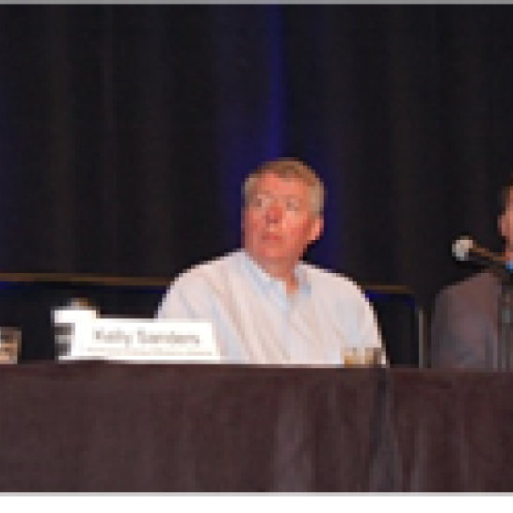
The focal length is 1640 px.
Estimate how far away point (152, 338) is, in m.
2.482
